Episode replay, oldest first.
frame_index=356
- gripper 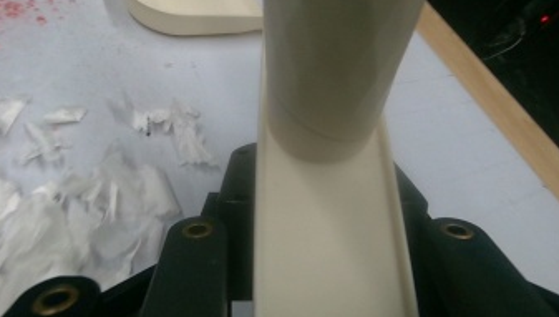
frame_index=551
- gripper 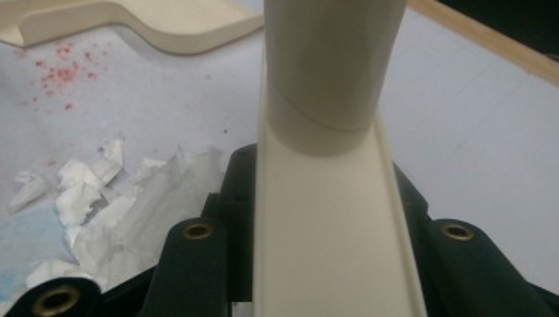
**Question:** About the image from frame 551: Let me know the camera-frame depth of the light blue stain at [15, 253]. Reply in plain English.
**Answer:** Measured from the camera, the light blue stain at [15, 253] is 15.9 centimetres away.

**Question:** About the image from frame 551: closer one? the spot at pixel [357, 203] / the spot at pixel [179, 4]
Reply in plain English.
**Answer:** Between the spot at pixel [357, 203] and the spot at pixel [179, 4], the one that comes first in depth is the spot at pixel [357, 203].

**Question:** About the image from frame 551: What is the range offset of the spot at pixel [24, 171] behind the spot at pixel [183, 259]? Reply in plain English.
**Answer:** The depth offset of the spot at pixel [24, 171] relative to the spot at pixel [183, 259] is 12.2 centimetres.

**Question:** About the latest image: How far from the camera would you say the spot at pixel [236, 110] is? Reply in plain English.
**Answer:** The distance between the lens and the spot at pixel [236, 110] is 24.1 centimetres.

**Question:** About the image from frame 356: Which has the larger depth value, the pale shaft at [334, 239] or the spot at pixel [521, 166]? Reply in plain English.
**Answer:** Between the pale shaft at [334, 239] and the spot at pixel [521, 166], the more distant from the lens is the spot at pixel [521, 166].

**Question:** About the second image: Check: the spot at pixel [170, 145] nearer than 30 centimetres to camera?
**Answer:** Yep.

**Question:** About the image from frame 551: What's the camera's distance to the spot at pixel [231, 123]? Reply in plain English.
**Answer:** In camera coordinates, the spot at pixel [231, 123] has a depth of 23.2 centimetres.

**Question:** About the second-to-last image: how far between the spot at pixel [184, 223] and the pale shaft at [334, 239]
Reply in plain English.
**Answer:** In the real scene, the spot at pixel [184, 223] and the pale shaft at [334, 239] are separated by 3.1 centimetres, point to point.

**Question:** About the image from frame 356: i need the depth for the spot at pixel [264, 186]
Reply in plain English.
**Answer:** The spot at pixel [264, 186] sits 8.1 centimetres from the camera.

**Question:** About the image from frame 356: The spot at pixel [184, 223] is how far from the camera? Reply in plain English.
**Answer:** The spot at pixel [184, 223] lies at roughly 7.6 centimetres from the camera.

